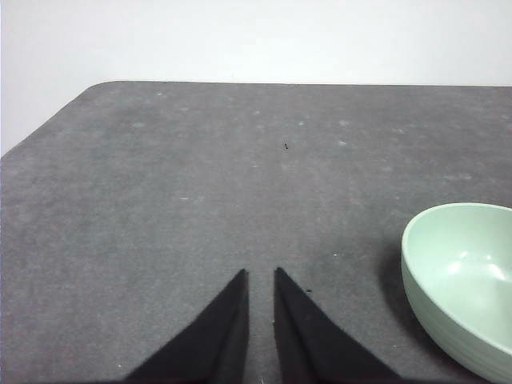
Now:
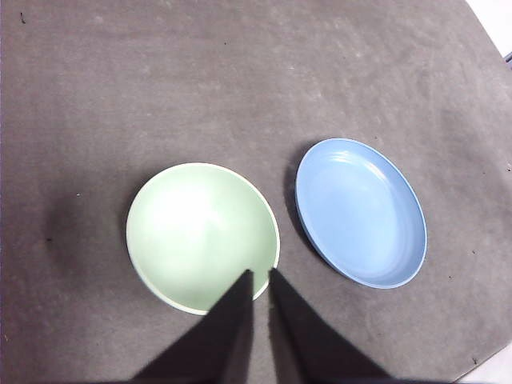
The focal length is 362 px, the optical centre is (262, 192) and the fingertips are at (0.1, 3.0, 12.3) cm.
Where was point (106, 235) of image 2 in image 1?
[369, 295]
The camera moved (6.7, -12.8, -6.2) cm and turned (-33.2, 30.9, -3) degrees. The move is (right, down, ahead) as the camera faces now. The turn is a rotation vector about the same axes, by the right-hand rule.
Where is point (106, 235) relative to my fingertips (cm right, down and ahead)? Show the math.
Same point in image 1: (369, 295)
Lens distortion: small
With the camera's turn undone = (369, 295) rotated by (33.2, -30.9, 3) degrees = (163, 74)
Parallax in y = 74 - 235 = -161 px
Pixels from centre = 74 - 192 = -118 px
Depth = (focal length * move down - pixels from centre * move ahead) / parallax = (362 * (-12.8) - (-118) * (-6.2)) / (-161) = (-4633.6 - 731.6) / (-161) = -5365.2 / (-161) = 33.3 cm
Right of the camera: about -14.2 cm
Down from the camera: about 3.9 cm
Offset = (right, down, depth) - fingertips = (-14.2, 3.9, 33.3) - (0.1, 3.0, 12.3) = (-14.3, 0.9, 21.0) cm
Would the fingertips close on that exact spot? no
